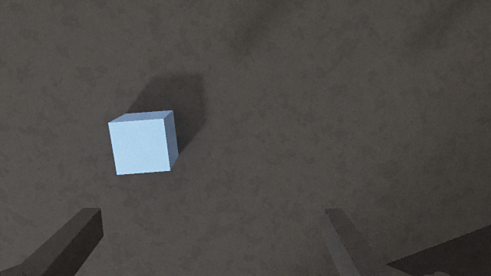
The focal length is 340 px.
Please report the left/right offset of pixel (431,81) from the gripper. Right 13.6 cm
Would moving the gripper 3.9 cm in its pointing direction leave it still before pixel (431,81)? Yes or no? Yes
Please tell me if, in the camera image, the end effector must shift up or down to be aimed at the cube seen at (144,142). Up
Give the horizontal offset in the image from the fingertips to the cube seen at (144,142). Left 4.3 cm
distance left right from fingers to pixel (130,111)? Left 6.0 cm
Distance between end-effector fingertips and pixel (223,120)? 9.5 cm
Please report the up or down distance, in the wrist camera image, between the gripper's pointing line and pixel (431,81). Up 4.9 cm
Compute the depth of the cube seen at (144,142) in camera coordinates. 19.0 cm
